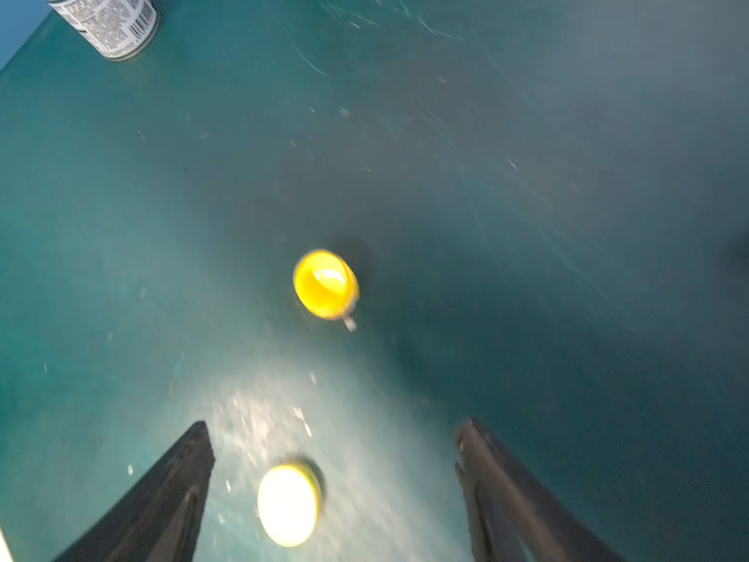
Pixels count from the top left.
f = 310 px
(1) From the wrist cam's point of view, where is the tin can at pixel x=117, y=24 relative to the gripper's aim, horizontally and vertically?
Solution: 20.2 cm left; 14.2 cm up.
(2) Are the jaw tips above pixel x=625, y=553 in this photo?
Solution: Yes.
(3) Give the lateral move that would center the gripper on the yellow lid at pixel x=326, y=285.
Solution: 0.3 cm left.
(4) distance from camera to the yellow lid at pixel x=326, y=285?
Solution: 17.5 cm.
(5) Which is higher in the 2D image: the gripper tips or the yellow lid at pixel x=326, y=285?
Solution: The yellow lid at pixel x=326, y=285.
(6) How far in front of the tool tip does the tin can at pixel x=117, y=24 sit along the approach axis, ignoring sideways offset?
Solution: 29.1 cm.
